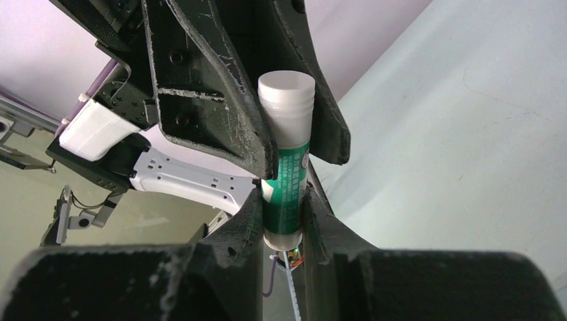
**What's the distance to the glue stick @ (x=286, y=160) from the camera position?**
approximately 4.2 in

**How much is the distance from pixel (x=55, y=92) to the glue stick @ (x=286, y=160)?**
approximately 29.1 in

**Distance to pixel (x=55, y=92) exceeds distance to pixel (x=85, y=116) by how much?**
approximately 12.1 in

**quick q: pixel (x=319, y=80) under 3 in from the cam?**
nope

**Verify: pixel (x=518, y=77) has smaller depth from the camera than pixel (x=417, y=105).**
yep

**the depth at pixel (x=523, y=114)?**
approximately 14.0 in

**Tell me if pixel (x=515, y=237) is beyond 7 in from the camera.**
yep

